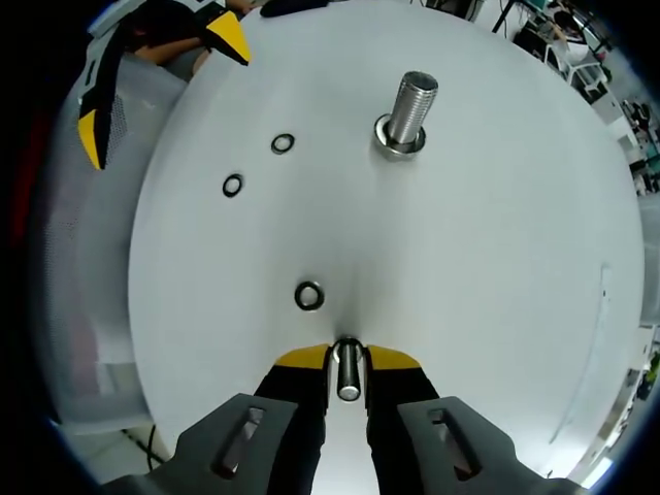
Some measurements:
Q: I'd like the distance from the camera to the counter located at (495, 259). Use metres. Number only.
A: 0.131
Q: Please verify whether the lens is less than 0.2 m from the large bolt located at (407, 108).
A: Yes
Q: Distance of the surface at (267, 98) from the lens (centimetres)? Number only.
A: 15.2
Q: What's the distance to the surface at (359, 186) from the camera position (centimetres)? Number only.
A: 14.0
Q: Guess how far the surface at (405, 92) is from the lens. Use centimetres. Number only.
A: 8.5
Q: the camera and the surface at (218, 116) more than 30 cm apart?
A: No
